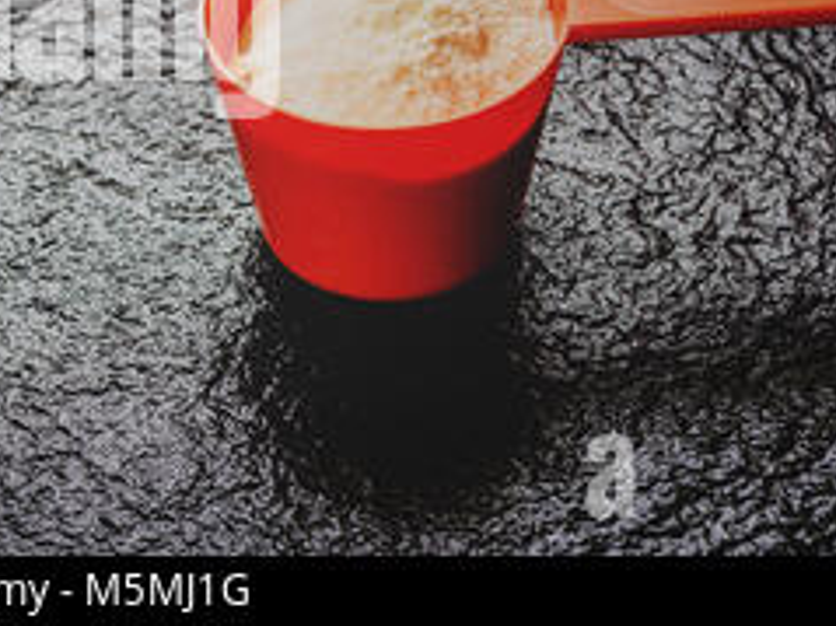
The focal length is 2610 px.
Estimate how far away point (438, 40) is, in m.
0.399
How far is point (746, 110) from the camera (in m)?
0.449
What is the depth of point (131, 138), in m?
0.457
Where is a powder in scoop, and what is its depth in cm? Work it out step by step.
Location: (400, 29)
Endpoints: (236, 64), (547, 1)
Size in pixels = sqrt((547 - 236)**2 + (64 - 1)**2) = 317 px
Actual size ~ 4.9 cm
Depth = focal length * actual size / size in pixels = 2610 * 4.9 / 317 = 40.3 cm
